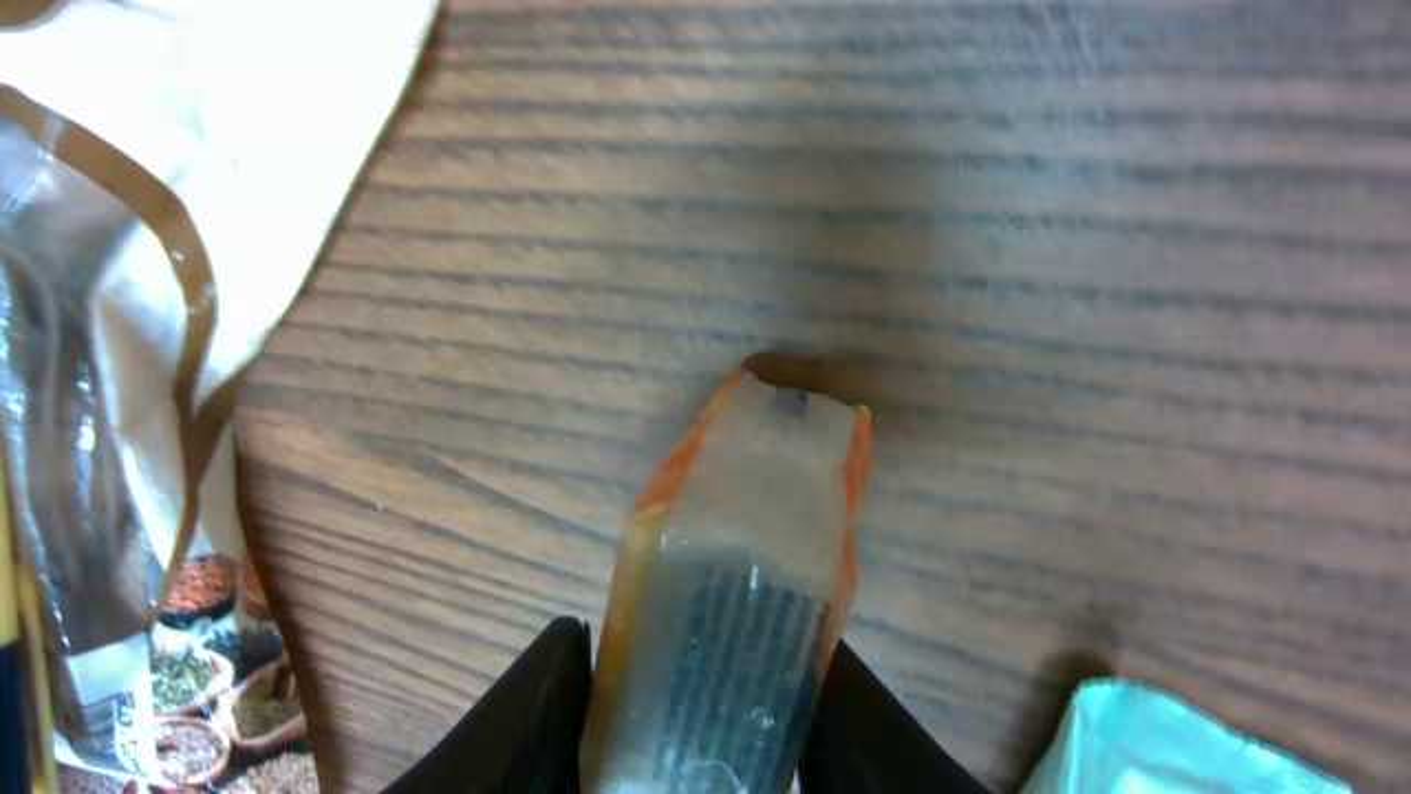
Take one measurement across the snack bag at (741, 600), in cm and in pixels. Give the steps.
True span ≈ 2.8 cm
Edges: (616, 569), (841, 625)
Apparent span = √((841 − 616)² + (625 − 569)²) = 232 px
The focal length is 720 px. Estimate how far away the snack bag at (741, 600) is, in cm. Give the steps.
Distance = focal length × true span / apparent span = 720 × 2.8 / 232 = 8.7 cm
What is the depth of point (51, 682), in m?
0.123
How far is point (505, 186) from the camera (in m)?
0.129
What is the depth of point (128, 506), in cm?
12.9
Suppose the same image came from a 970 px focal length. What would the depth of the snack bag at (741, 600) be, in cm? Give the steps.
Distance = focal length × true span / apparent span = 970 × 2.8 / 232 = 11.7 cm
